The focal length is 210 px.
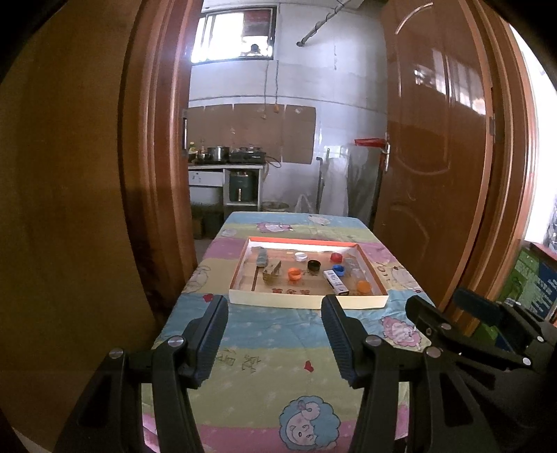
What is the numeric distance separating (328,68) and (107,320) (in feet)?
8.83

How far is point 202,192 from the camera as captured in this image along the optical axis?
212.2 cm

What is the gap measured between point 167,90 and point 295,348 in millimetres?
470

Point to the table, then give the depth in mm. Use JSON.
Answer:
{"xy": [278, 348], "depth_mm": 292}

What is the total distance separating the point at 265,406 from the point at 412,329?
28.8 centimetres

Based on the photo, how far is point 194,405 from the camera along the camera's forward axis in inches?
7.54

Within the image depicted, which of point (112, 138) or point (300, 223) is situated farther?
point (300, 223)

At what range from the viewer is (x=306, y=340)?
30.8 cm

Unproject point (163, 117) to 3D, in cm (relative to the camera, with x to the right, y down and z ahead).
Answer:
(-18.8, -21.0, 27.4)

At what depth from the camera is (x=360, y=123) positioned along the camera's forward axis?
2014 mm

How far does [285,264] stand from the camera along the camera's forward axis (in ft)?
1.65

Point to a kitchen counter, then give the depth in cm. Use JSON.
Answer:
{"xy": [243, 167], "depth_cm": 173.8}

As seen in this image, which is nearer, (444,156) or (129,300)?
(129,300)

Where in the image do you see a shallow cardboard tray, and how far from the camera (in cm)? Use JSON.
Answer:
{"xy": [306, 300], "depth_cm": 36.5}

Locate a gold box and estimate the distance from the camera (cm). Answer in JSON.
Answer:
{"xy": [272, 270], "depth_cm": 44.7}

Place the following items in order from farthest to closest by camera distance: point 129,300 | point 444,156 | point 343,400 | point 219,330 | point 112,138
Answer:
point 444,156 > point 129,300 > point 343,400 > point 112,138 > point 219,330

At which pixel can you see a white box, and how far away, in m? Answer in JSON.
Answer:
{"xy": [336, 283], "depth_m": 0.423}

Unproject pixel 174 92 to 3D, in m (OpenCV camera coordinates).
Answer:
(-0.179, -0.265, 0.273)

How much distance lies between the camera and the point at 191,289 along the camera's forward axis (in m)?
0.40

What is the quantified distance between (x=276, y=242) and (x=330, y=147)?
200.4 cm

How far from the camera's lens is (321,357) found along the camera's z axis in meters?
0.28

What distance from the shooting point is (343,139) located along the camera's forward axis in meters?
2.11
